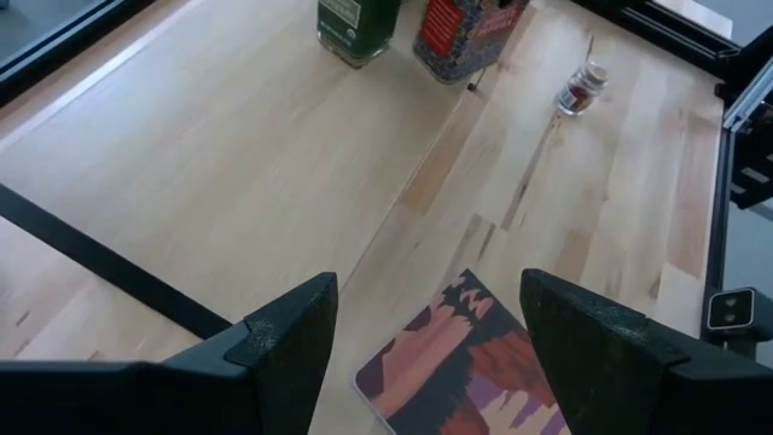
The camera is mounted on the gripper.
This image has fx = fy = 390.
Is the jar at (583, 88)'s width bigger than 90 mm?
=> No.
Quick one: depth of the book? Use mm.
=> 338 mm.
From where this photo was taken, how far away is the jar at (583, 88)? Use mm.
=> 485 mm.
